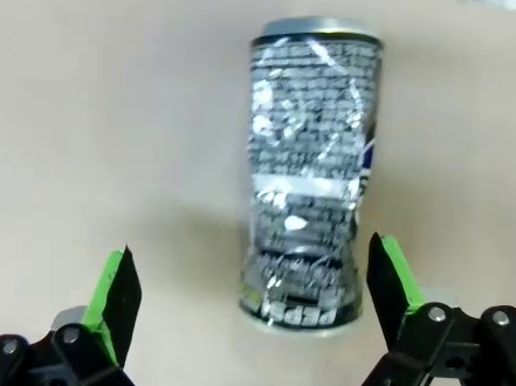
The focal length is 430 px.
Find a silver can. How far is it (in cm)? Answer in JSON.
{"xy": [314, 64], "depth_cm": 14.2}
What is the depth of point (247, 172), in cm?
19.5
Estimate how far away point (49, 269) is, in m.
0.22
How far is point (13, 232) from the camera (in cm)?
22.2
